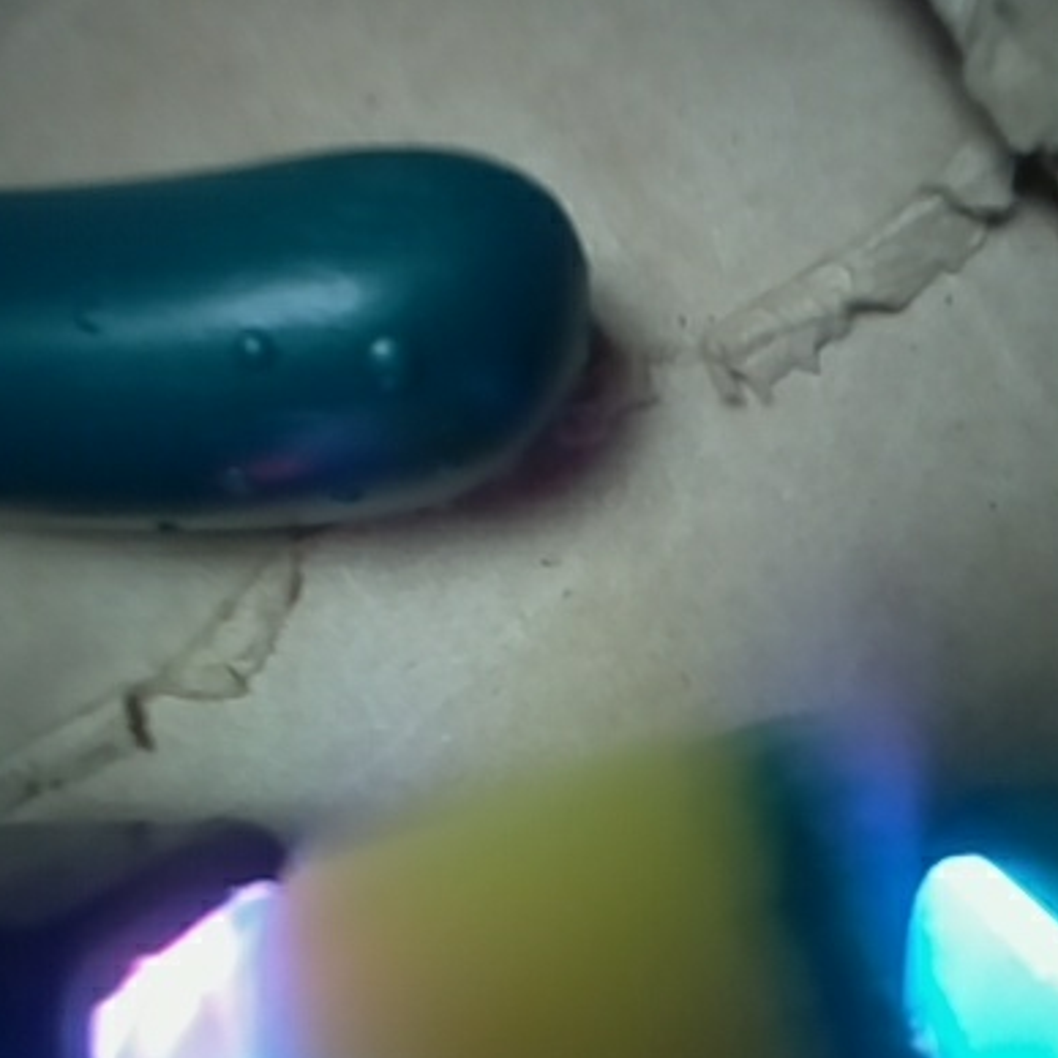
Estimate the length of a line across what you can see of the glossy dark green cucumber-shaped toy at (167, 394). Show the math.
Actual size ≈ 2.0 cm
Endpoints: (153, 180), (176, 523)
Size in pixels = √((176 - 153)² + (523 - 180)²) = 344 px
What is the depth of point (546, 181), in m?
0.069
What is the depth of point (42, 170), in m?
0.076
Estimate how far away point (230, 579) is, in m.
0.068
